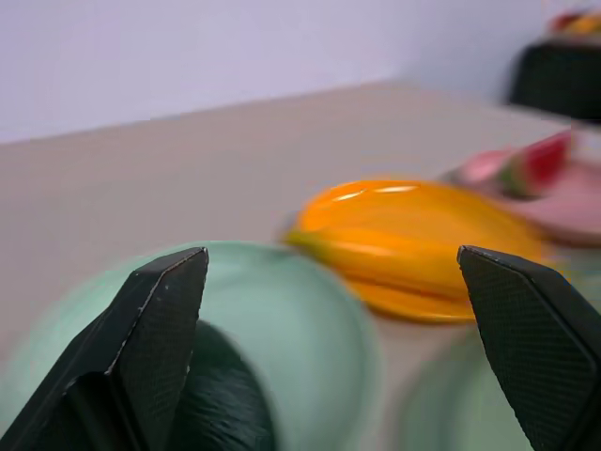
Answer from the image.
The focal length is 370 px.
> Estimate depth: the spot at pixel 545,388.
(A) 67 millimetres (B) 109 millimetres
A
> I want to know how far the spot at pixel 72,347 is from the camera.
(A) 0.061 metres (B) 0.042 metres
A
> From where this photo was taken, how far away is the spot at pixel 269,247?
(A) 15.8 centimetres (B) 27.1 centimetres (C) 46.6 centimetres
B
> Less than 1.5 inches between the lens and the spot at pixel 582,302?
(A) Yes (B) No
B
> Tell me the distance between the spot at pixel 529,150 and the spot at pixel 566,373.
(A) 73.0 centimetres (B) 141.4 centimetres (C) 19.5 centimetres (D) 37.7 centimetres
D
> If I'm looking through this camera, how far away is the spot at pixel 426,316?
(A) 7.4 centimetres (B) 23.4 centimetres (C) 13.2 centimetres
B
